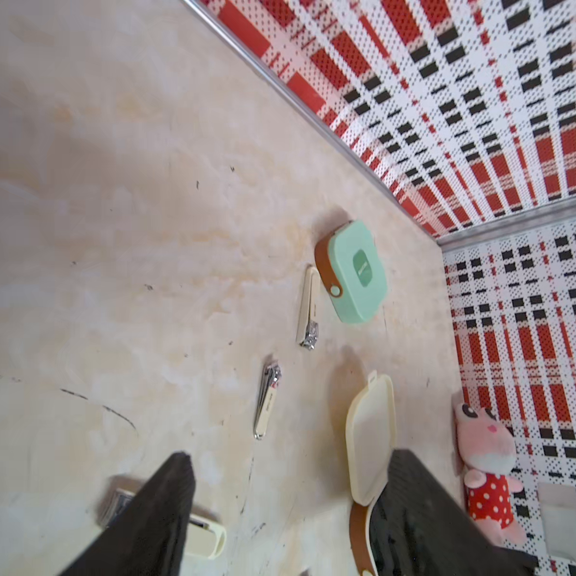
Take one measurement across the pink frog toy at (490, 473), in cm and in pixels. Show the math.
Real size ≈ 8.0 cm
Opposite edges: (464, 477), (510, 471)
Size in the image = √((510 - 464)² + (477 - 471)²) = 46 px
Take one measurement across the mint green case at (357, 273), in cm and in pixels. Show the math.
Real size ≈ 12.2 cm
Opposite edges: (355, 220), (359, 322)
Size in the image = √((359 - 355)² + (322 - 220)²) = 102 px
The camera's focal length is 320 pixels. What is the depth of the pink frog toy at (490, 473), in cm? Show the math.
Distance = focal length · real size / size in the image = 320 · 8.0 / 46 = 55.7 cm
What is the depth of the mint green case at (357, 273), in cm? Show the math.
Distance = focal length · real size / size in the image = 320 · 12.2 / 102 = 38.3 cm
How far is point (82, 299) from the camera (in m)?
0.189
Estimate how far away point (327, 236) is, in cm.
38.6
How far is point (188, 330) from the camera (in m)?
0.236
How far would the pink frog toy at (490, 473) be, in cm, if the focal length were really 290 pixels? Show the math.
Distance = focal length · real size / size in the image = 290 · 8.0 / 46 = 50.4 cm
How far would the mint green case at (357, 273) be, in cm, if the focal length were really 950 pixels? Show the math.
Distance = focal length · real size / size in the image = 950 · 12.2 / 102 = 113.6 cm
